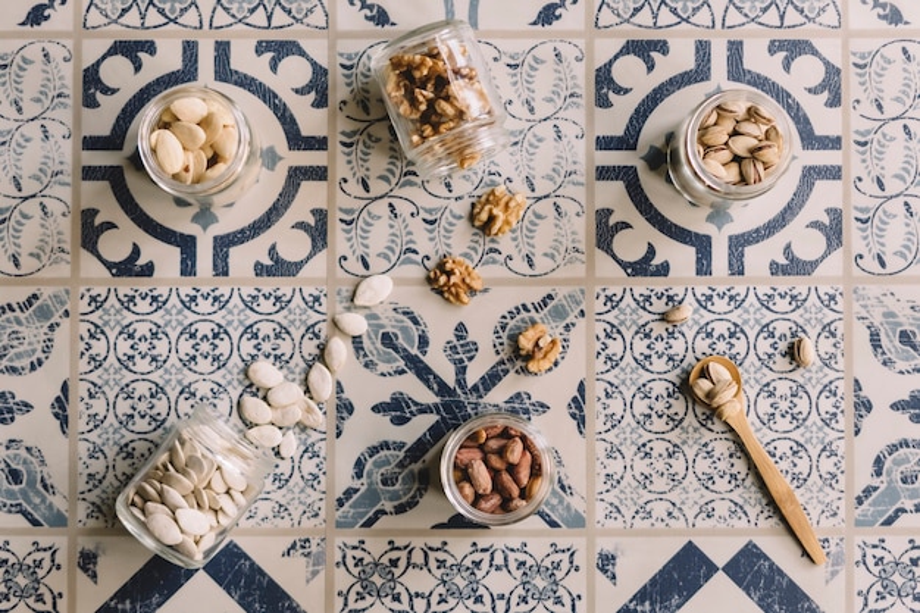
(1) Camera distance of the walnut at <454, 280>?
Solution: Approximately 32 inches.
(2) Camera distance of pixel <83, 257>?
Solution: Approximately 32 inches.
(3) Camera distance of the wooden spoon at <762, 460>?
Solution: Approximately 32 inches.
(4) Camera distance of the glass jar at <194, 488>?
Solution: Approximately 30 inches.
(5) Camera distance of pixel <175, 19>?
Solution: Approximately 32 inches.
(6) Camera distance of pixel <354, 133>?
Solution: Approximately 32 inches.
